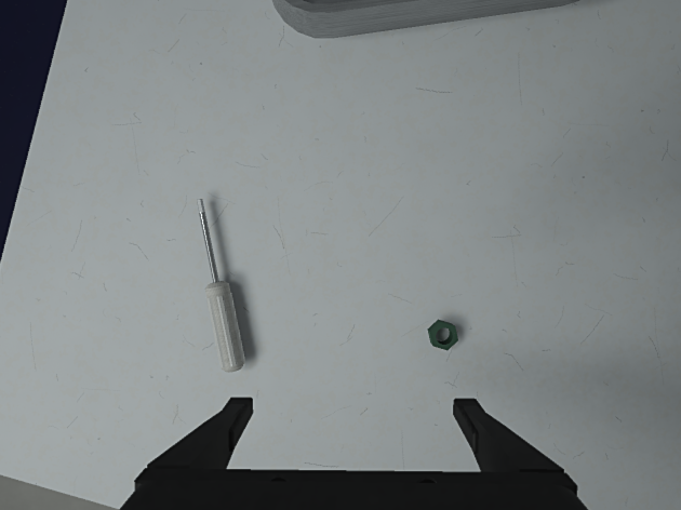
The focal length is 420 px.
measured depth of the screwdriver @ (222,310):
30.3 centimeters
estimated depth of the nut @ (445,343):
31.5 centimeters
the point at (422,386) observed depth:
32.3 centimeters
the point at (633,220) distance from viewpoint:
31.6 centimeters
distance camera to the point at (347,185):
31.7 centimeters
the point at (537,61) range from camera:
31.2 centimeters
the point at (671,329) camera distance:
32.0 centimeters
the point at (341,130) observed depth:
31.5 centimeters
